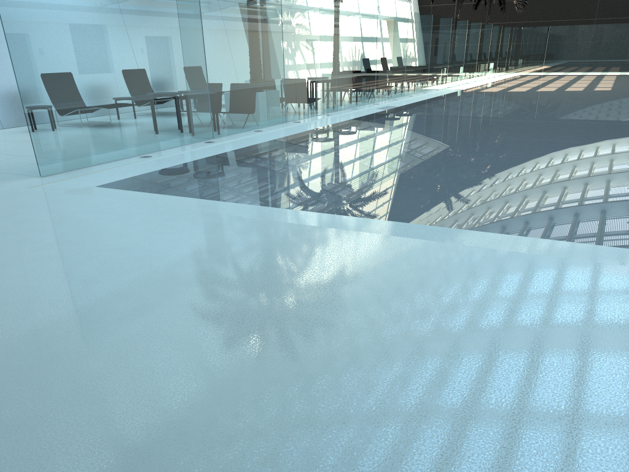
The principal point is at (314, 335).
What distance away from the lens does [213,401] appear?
8.34 ft

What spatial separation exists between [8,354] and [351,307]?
6.60 feet

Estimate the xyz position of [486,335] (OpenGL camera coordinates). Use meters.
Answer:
(0.98, 0.00, -3.07)

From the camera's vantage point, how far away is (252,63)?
11086mm

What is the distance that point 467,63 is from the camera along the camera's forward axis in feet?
85.8

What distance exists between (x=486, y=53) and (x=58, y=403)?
32888mm

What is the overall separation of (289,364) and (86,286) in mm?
1897

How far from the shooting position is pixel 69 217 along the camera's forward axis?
5536mm

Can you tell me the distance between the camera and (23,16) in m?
6.76

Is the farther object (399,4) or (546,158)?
(399,4)

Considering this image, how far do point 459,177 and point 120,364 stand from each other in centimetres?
564

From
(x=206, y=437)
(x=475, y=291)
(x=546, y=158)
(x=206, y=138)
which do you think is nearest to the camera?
(x=206, y=437)

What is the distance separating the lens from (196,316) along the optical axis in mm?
3370

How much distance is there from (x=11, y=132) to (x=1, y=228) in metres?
8.62

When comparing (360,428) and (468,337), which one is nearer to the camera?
(360,428)

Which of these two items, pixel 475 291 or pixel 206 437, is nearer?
pixel 206 437

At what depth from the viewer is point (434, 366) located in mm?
2777

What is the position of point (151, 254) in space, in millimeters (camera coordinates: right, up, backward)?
(-1351, 670, -4435)

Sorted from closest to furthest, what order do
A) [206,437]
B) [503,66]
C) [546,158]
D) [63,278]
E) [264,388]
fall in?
[206,437] → [264,388] → [63,278] → [546,158] → [503,66]

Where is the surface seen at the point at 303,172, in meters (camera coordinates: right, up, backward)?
(-0.16, 2.32, -7.60)

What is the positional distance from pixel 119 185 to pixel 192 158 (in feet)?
6.77

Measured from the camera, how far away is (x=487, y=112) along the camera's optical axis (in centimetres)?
1423

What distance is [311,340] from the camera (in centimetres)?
306
